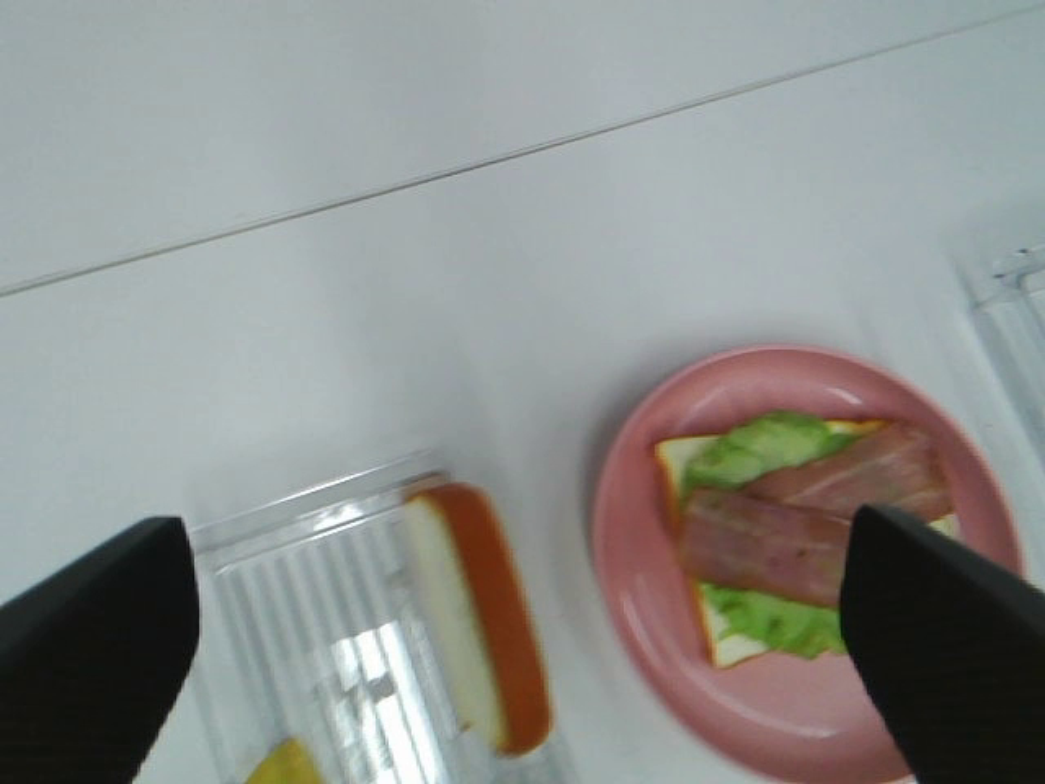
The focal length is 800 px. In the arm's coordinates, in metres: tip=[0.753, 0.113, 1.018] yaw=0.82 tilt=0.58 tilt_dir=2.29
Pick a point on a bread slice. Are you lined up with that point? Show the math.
Bread slice: at (475, 613)
Where the gripper would land: (476, 548)
Gap right in the picture: about 0.001 m
Gap up in the picture: about -0.021 m
Picture right, in the arm's axes = (cos(yaw), sin(yaw)) = (cos(0.82), sin(0.82)) = (0.682, 0.731)
Picture up, in the arm's axes = (-sin(yaw), cos(yaw)) = (-0.731, 0.682)
Move = gap right * picture right + gap up * picture up = 0.001 * (0.682, 0.731) + (-0.021) * (-0.731, 0.682) = (0.016, -0.014) m
Goal = tip + move = (0.753, 0.113) + (0.016, -0.014) = (0.769, 0.099) m
Length of the move = sqrt(0.016^2 + (-0.014)^2) = 0.021 m
Lined up (within 0.02 m)? 0.021 >= 0.02, so no
